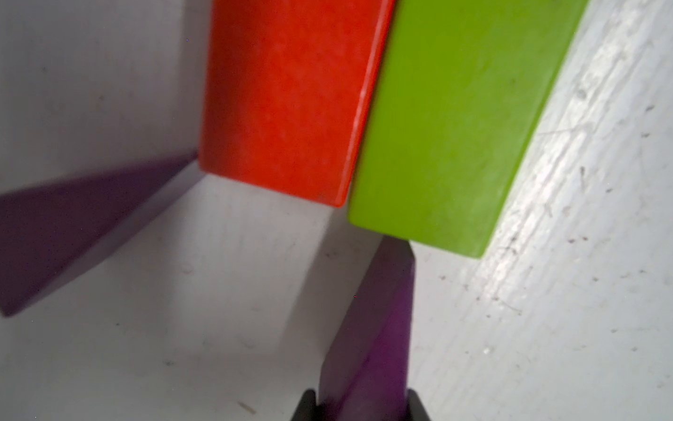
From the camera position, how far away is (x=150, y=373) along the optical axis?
121mm

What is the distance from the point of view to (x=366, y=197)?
0.061 m

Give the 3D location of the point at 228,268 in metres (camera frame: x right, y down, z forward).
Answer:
(-0.034, 0.017, 0.104)

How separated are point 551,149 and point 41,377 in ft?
0.625

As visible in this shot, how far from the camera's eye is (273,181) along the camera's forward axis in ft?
0.206

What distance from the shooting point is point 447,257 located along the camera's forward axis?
0.095 meters

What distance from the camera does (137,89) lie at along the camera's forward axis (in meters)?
0.090

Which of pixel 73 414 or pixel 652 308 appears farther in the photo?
pixel 73 414

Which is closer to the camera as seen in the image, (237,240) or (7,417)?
(237,240)

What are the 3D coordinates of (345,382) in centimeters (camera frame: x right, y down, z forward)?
(0.2, 3.9, 7.6)

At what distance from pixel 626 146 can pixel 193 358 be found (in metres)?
0.149

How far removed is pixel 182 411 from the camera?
12.6cm

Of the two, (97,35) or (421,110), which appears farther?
(97,35)

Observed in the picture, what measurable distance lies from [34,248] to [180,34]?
5.7 cm

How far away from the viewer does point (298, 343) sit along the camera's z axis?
110 millimetres

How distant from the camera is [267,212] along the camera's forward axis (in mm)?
97
